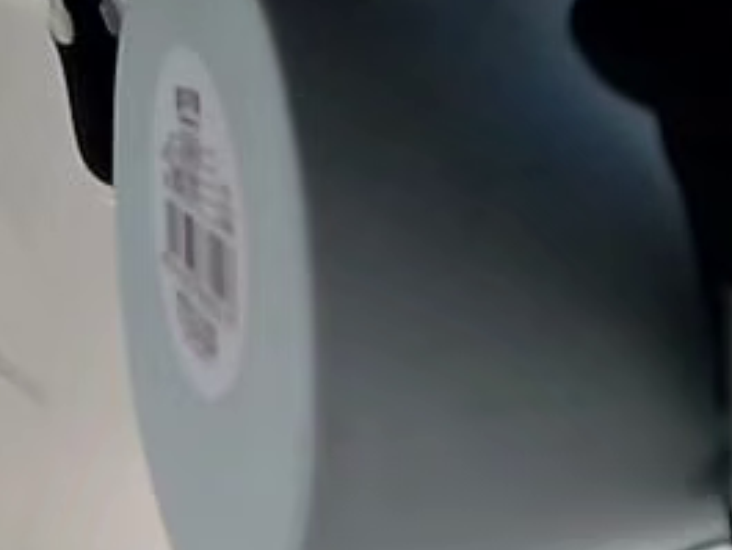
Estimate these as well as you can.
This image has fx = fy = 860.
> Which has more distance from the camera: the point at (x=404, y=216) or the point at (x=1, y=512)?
The point at (x=1, y=512) is the farther one.
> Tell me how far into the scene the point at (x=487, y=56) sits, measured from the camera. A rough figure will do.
8 cm, roughly.
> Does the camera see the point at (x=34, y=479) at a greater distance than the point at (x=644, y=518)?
Yes.
